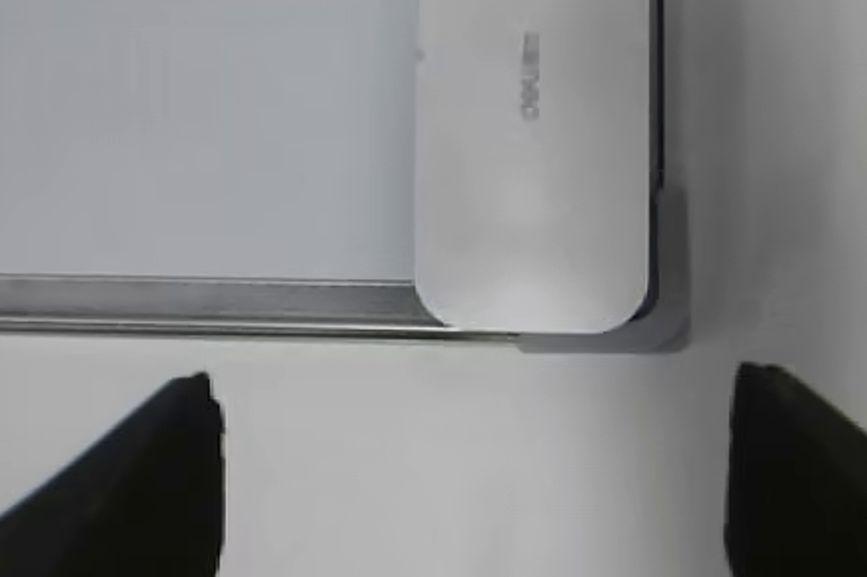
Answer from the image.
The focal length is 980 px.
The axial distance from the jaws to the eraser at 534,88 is 17.7 cm.
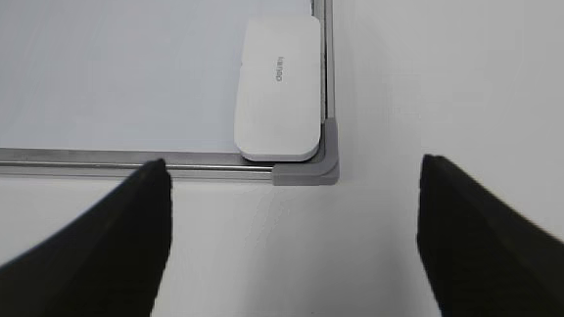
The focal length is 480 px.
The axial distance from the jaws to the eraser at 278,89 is 24.4 cm.
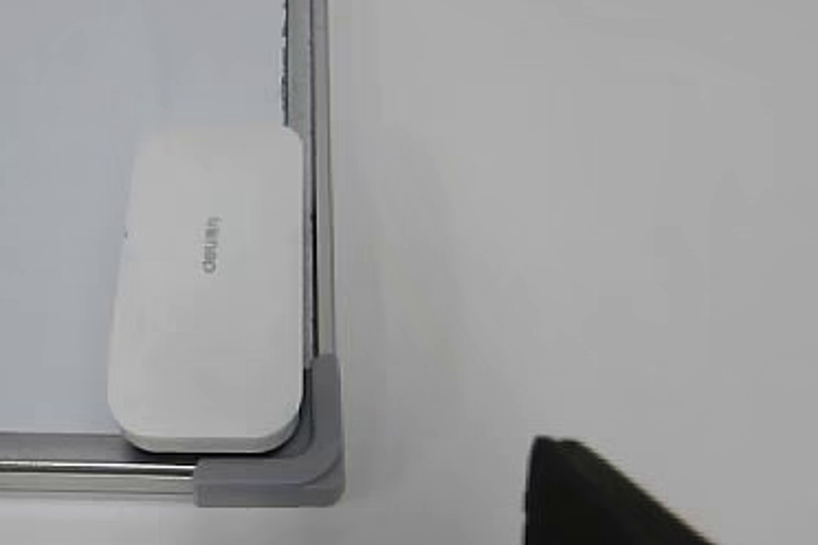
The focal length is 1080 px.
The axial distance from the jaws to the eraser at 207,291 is 24.5 cm.
